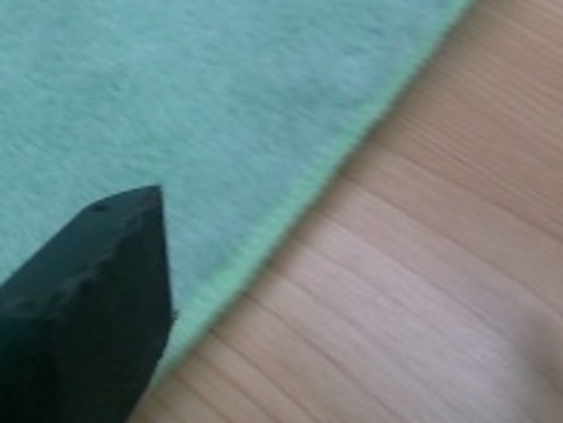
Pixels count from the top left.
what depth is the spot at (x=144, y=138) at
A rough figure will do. about 6 in
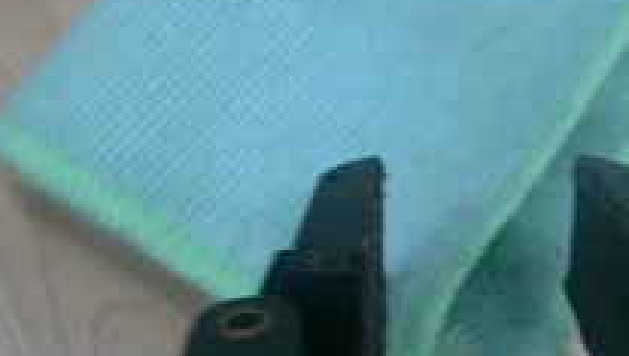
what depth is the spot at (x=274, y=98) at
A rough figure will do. about 6 in
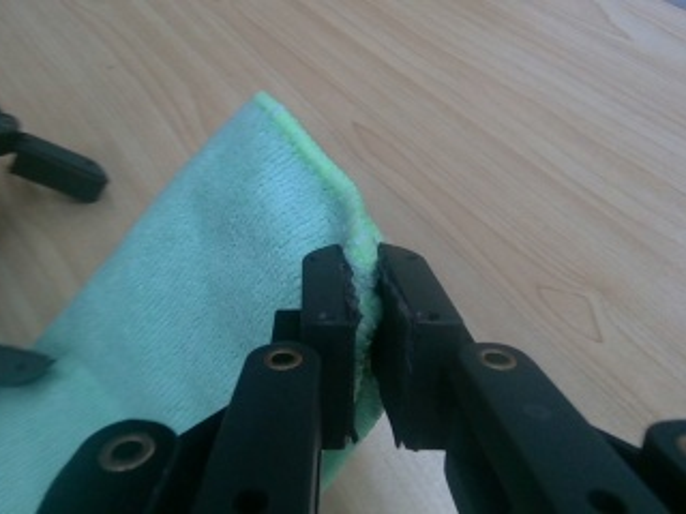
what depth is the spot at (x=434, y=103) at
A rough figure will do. about 10 in
